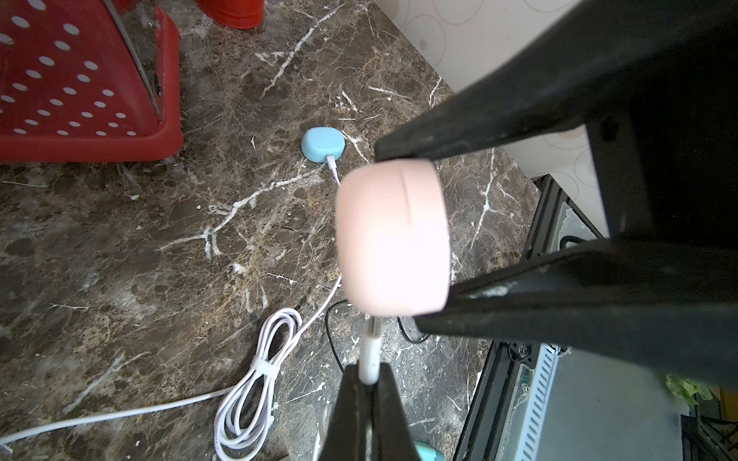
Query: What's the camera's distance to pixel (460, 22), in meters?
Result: Around 0.528 m.
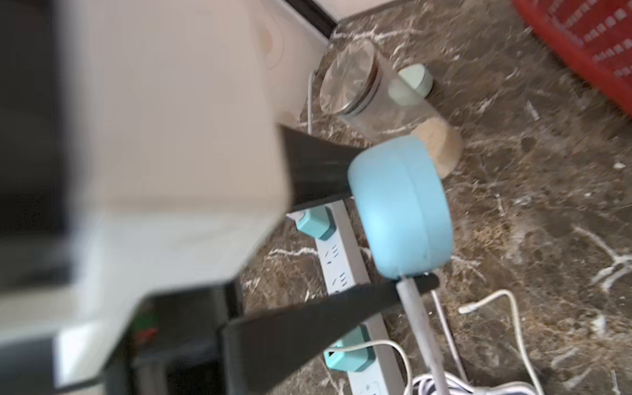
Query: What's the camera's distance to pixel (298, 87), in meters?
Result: Around 0.827 m.
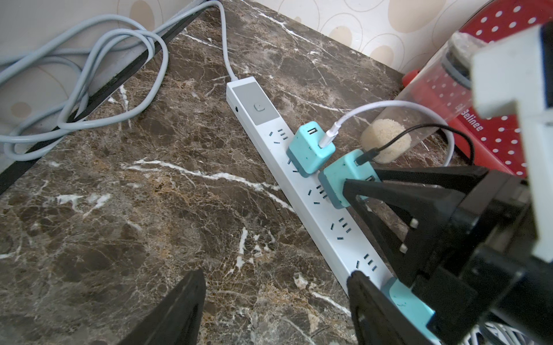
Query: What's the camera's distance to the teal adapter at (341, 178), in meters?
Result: Around 0.178 m.
